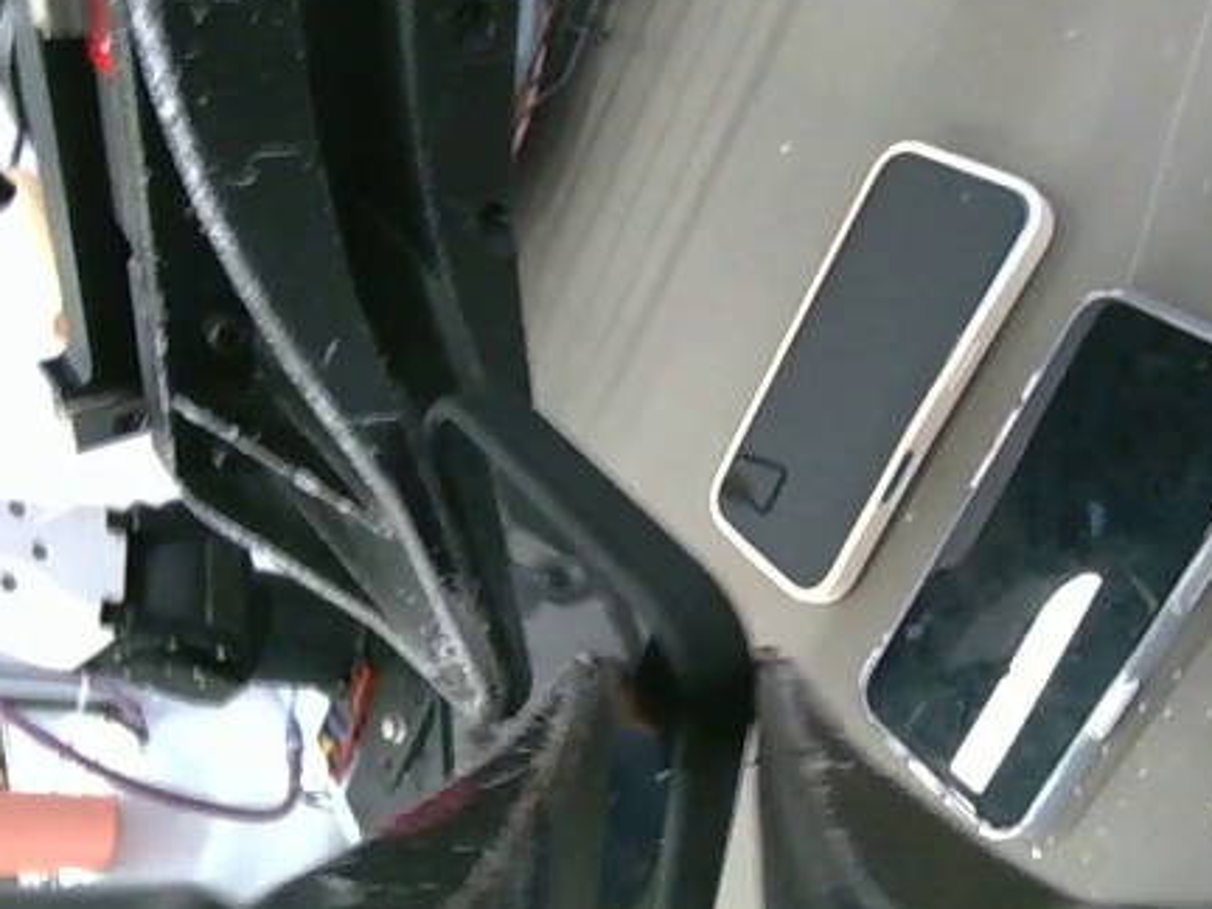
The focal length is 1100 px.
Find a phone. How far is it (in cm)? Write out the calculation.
Location: (944, 239)
Endpoints: (769, 574), (981, 163)
Size in pixels = √((981 − 769)² + (574 − 163)²) = 462 px
True size ≈ 15.3 cm
Distance from the camera = focal length × true size / size in pixels = 1100 × 15.3 / 462 = 36.4 cm
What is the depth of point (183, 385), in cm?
19.2
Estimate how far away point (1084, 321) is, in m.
0.31
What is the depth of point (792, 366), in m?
0.40
